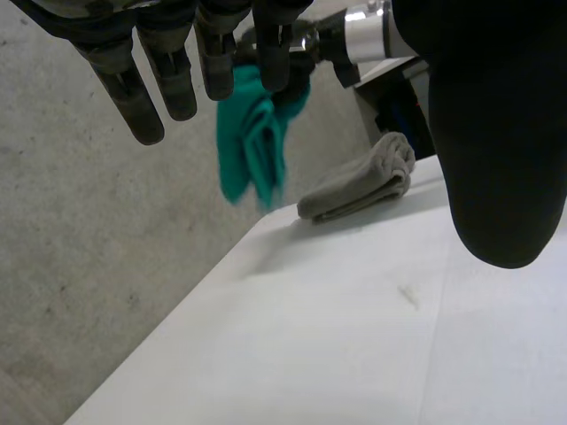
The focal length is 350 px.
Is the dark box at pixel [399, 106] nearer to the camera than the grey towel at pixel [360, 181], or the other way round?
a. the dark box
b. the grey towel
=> b
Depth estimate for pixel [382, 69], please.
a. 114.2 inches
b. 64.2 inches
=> b
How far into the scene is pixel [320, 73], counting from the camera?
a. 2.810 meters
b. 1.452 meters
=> b
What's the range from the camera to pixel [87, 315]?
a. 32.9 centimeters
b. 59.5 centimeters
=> b
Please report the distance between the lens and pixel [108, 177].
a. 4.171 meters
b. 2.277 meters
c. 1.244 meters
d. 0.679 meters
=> d
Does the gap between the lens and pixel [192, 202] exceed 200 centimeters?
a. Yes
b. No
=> b
